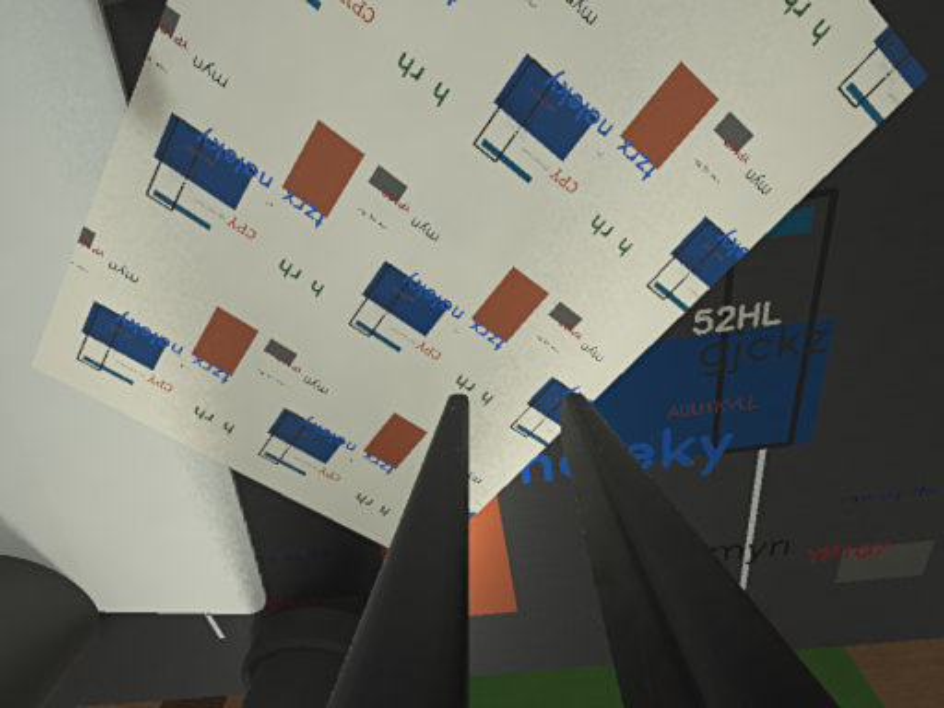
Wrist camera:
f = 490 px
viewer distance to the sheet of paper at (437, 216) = 18.3 centimeters
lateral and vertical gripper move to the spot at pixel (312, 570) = 10.0 centimeters left, then 17.5 centimeters down
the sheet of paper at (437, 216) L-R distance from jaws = 2.2 centimeters left
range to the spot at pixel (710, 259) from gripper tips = 12.6 centimeters
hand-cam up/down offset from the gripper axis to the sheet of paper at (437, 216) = 2.4 centimeters up
